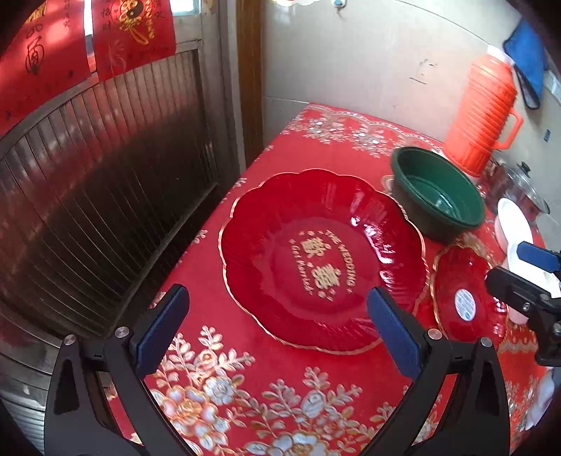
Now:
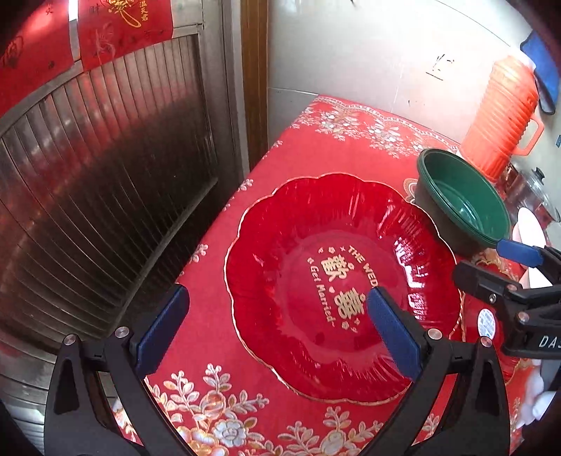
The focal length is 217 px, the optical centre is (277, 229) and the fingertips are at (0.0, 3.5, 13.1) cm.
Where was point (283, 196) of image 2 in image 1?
[269, 188]
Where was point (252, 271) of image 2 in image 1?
[243, 247]
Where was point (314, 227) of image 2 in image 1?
[296, 214]
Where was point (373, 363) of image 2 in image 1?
[346, 325]
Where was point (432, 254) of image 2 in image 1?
[400, 235]
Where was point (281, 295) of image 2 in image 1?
[267, 268]
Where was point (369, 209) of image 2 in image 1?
[344, 198]
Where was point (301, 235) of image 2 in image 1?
[284, 221]
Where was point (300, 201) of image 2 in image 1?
[283, 192]
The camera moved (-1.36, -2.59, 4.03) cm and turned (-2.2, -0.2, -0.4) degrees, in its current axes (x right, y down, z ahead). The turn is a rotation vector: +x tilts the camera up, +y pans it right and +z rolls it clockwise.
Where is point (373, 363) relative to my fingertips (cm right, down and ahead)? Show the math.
Match in image 1: (346, 325)
Lens distortion: too large to triangulate
Depth by eye ~ 13.7 cm
Right of the camera ~ 7.7 cm
Down from the camera ~ 10.7 cm
Offset = (right, down, depth) - fingertips = (7.7, 10.7, 13.7) - (0.0, 3.5, 13.1) = (7.7, 7.2, 0.6) cm
Would closing now pinch that exact spot? no
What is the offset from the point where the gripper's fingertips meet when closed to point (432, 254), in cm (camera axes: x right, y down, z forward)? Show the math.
Match in image 1: (400, 235)
Lens distortion: too large to triangulate
Depth by eye ~ 16.8 cm
Right of the camera ~ 14.8 cm
Down from the camera ~ 2.3 cm
Offset = (right, down, depth) - fingertips = (14.8, 2.3, 16.8) - (0.0, 3.5, 13.1) = (14.8, -1.2, 3.7) cm
Would closing now pinch that exact spot? no
